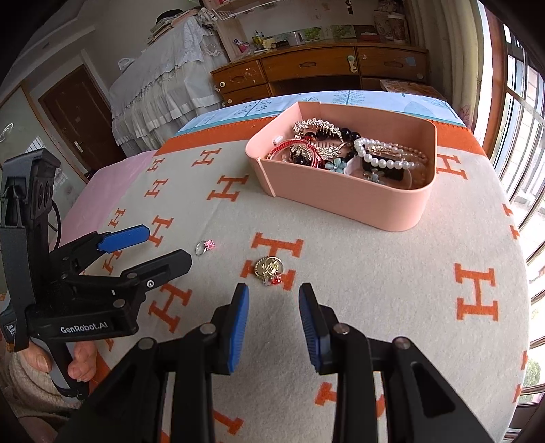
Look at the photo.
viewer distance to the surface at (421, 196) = 11.3 cm.
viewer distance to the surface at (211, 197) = 24.5 cm.
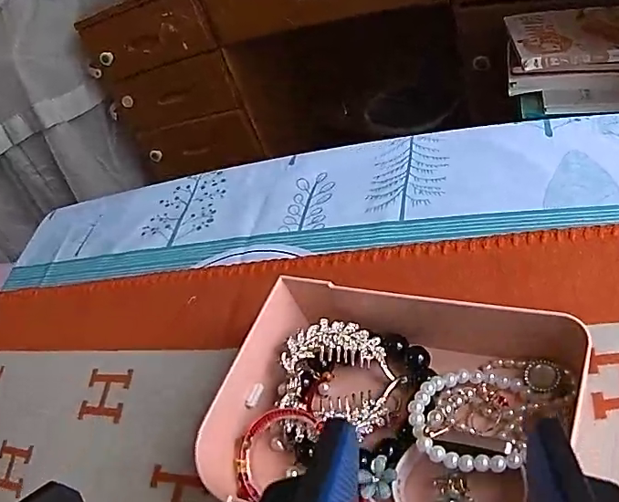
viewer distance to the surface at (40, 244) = 58.6 cm.
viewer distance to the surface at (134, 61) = 120.3 cm.
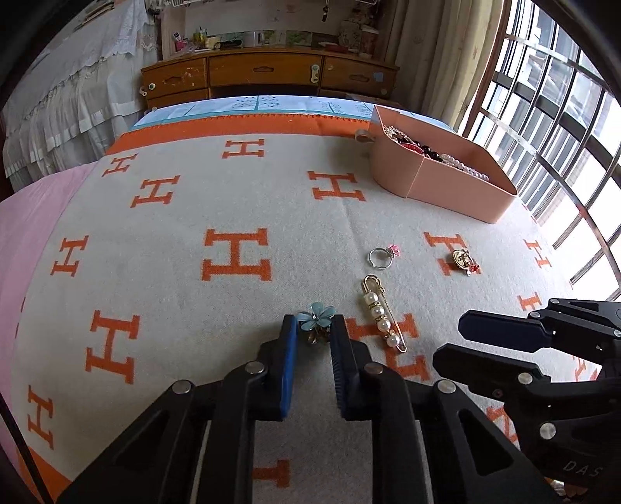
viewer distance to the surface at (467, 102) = 47.5 cm.
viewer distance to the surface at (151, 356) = 10.8 cm.
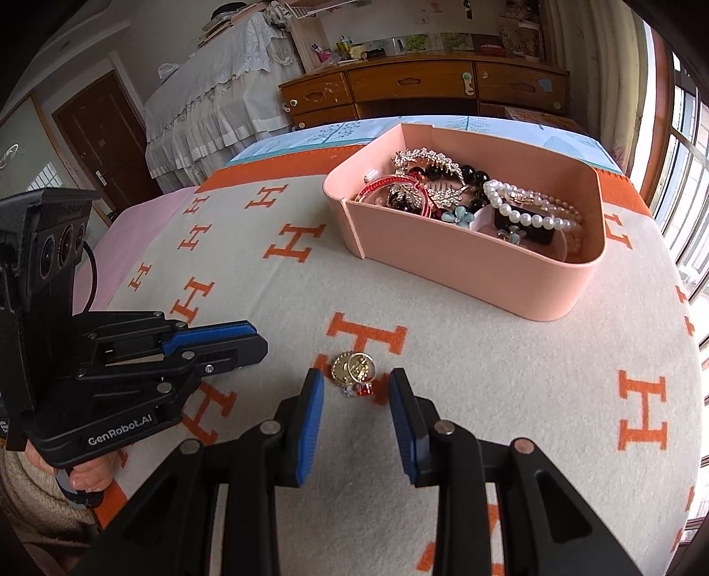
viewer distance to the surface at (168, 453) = 13.3 cm.
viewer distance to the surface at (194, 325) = 19.5 cm.
